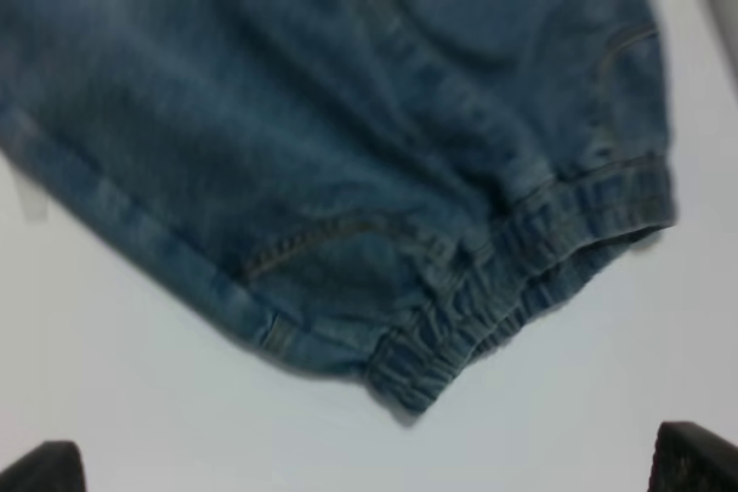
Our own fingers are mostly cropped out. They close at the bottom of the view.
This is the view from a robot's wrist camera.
To center on the denim, the arm must translate right.
The left-right offset of the elastic waistband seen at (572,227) with respect to the end effector is 0.129 m right.
Moving straight along its axis, the tool tip reaches the level of the denim after 0.237 m.
